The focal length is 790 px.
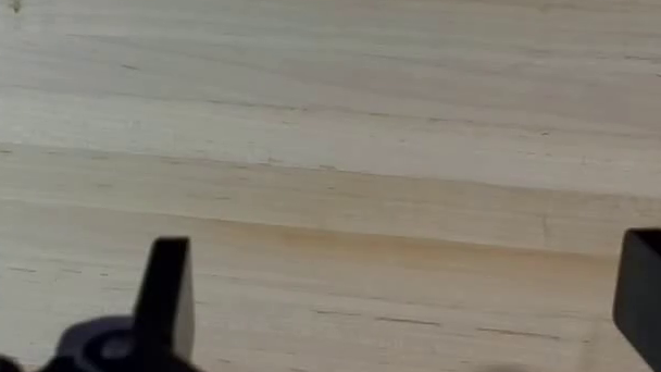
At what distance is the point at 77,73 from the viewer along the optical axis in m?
0.47

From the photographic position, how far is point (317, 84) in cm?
46.5

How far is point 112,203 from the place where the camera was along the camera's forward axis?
47.3 centimetres

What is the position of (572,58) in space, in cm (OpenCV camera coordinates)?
(13.5, -7.2, 46.1)

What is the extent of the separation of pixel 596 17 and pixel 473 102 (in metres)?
0.08

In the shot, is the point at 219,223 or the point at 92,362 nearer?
the point at 92,362

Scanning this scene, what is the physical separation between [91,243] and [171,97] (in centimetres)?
10.2

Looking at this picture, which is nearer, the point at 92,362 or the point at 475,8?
the point at 92,362

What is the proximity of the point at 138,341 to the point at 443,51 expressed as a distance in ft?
1.23

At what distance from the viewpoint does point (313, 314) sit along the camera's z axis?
18.74 inches

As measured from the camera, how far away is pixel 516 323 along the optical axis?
0.47m

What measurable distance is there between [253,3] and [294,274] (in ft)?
0.53

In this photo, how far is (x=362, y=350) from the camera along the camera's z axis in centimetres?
47.7

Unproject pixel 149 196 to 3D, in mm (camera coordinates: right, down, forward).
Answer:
(-110, 6, 473)

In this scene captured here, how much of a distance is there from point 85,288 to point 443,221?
0.22 m

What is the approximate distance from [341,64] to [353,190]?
0.243 feet

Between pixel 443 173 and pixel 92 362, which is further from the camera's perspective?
pixel 443 173

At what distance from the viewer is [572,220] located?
46.9cm

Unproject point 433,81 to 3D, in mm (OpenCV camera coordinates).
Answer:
(58, -61, 464)

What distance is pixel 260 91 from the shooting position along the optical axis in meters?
0.47

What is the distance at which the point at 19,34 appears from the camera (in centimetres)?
46.6
